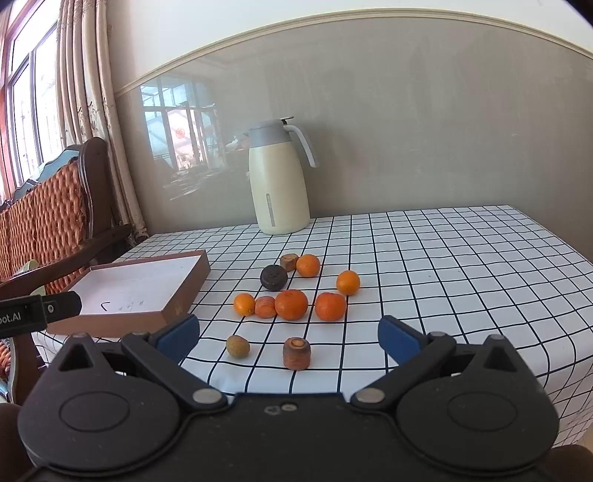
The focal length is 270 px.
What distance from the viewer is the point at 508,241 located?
1.391ft

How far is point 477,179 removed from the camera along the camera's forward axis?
24.36 inches

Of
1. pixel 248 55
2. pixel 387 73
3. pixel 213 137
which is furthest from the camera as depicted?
pixel 213 137

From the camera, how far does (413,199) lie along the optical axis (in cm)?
69.0

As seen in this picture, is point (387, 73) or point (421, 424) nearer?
point (421, 424)

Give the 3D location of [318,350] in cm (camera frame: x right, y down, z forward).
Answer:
(3.2, 11.1, 29.6)

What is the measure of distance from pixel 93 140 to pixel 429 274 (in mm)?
1033

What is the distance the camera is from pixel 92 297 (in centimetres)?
49.5

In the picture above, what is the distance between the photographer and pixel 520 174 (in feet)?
1.877

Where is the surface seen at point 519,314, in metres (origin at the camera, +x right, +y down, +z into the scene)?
(0.288, 0.078, 0.253)

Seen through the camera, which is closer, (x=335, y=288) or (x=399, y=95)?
(x=335, y=288)

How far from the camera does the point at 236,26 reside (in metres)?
0.599

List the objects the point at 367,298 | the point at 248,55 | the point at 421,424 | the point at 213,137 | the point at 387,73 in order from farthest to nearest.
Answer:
the point at 213,137 > the point at 248,55 > the point at 387,73 > the point at 367,298 > the point at 421,424

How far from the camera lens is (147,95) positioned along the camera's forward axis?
73.0 centimetres

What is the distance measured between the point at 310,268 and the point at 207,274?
0.685 ft

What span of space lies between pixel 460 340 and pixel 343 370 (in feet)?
0.446

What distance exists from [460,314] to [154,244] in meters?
0.817

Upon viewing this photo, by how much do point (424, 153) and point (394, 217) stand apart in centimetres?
19.9

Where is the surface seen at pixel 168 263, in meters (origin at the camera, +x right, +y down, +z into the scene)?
(-0.254, 0.025, 0.536)

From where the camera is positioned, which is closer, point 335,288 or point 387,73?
point 335,288

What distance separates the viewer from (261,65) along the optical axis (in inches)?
24.99

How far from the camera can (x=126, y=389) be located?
5.2cm

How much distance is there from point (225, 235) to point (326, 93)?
0.468m
